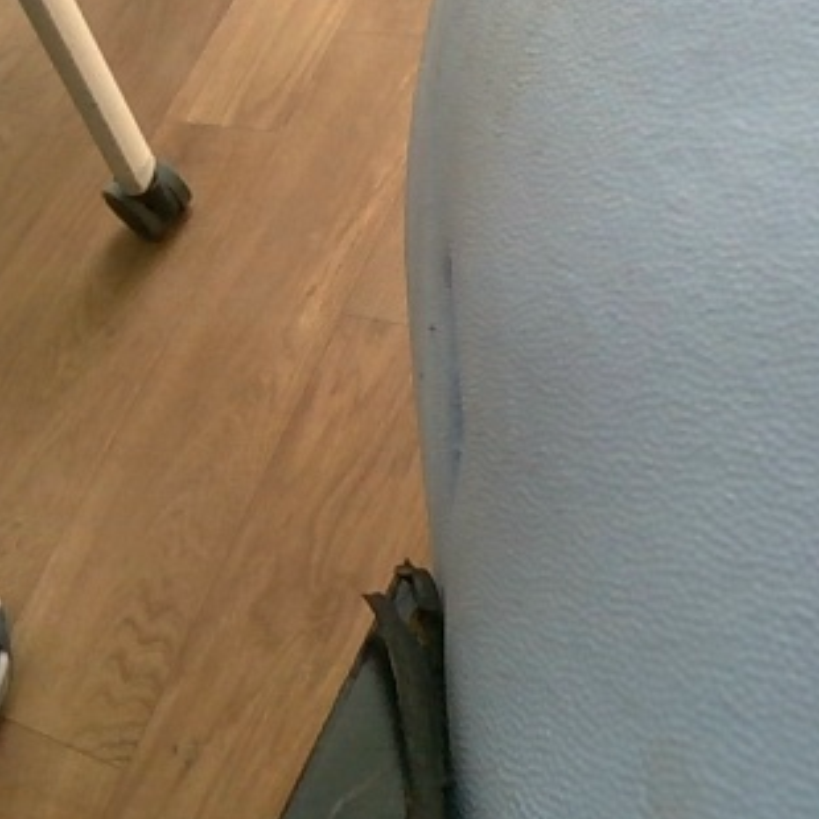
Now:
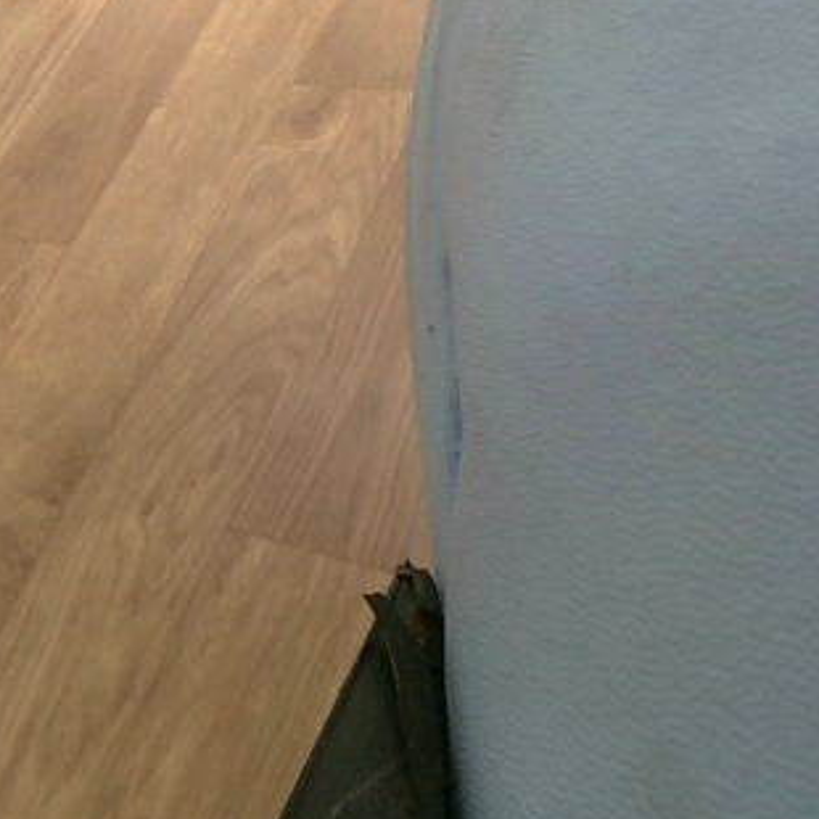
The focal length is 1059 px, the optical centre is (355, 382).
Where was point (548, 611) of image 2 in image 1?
moved
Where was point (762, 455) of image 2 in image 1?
moved
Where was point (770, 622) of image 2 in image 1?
moved
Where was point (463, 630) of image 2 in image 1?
on the gripper
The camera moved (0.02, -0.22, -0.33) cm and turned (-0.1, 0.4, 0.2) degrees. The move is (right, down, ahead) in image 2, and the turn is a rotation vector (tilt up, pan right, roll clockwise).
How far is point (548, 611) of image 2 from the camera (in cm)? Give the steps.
In image 1: it moved, so can't triangulate
Estimated depth ≈ 7.0 cm
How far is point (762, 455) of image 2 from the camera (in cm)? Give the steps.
In image 1: it moved, so can't triangulate
Estimated depth ≈ 6.3 cm
